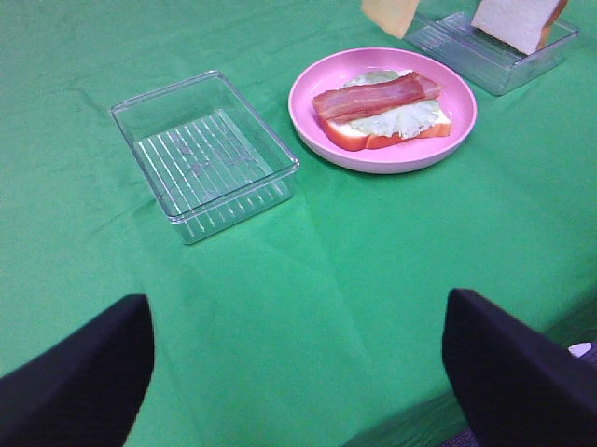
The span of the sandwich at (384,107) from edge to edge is 5.4 inches.
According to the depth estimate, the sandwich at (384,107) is 20.4 inches from the camera.
